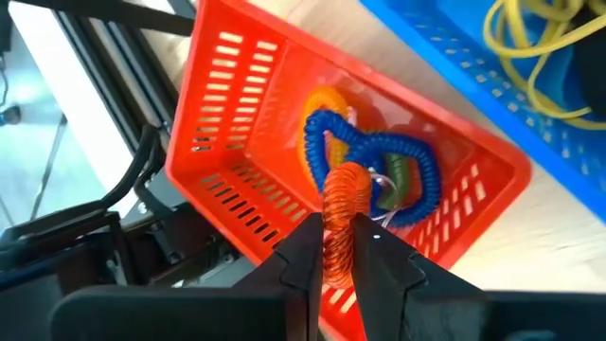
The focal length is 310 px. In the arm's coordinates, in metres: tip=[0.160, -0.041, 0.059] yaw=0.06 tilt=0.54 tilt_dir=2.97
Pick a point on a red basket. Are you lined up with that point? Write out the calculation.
Red basket: pixel (238, 142)
Where the gripper would land: (384, 186)
Gap right in the picture: about -0.105 m
Gap up in the picture: about 0.016 m
Picture right, in the arm's axes = (cos(yaw), sin(yaw)) = (cos(0.06), sin(0.06)) = (0.998, 0.060)
Picture up, in the arm's axes = (-sin(yaw), cos(yaw)) = (-0.060, 0.998)
Move = gap right * picture right + gap up * picture up = -0.105 * (0.998, 0.060) + 0.016 * (-0.060, 0.998) = (-0.106, 0.010) m
Target = tip + move = (0.160, -0.041) + (-0.106, 0.010) = (0.054, -0.031) m
Length of the move = sqrt((-0.106)^2 + 0.010^2) = 0.106 m
Lined up (within 0.02 m)? 0.106 >= 0.02, so no
